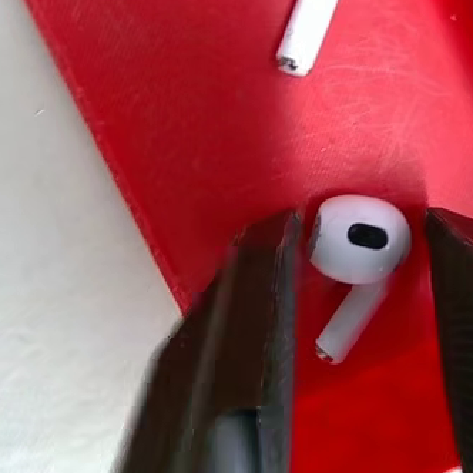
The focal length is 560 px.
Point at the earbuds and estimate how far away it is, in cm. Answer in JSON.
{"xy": [356, 242], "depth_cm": 9.9}
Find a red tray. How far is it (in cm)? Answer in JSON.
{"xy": [128, 50], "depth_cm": 9.9}
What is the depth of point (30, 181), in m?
0.101
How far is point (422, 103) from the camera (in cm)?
10.8
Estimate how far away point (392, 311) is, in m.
0.109
